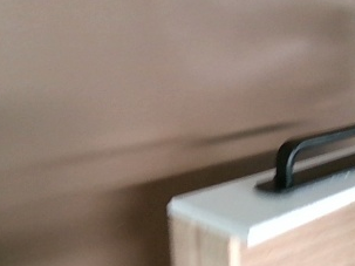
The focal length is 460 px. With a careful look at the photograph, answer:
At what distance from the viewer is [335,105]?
0.626 m

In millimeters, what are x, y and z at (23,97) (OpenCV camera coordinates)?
(-115, -25, 361)

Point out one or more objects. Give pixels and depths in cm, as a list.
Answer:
- drawer (313,252): 47.1 cm

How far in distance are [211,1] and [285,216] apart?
24.9 centimetres

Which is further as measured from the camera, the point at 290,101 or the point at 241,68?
the point at 290,101

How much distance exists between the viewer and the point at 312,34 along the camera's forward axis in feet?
1.861

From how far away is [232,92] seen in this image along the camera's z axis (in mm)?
498

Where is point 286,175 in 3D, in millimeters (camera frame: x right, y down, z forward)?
(84, 32, 343)

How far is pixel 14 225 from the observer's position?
1.211 ft

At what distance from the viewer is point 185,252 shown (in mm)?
337

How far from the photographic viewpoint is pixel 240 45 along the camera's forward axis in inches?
19.45

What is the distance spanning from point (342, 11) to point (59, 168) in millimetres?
425

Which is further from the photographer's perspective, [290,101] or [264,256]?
[290,101]

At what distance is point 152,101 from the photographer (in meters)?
0.435

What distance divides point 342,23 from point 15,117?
17.39 inches

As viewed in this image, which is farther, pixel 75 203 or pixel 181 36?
pixel 181 36

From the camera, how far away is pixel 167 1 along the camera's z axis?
16.84 inches

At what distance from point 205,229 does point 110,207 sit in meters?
0.135
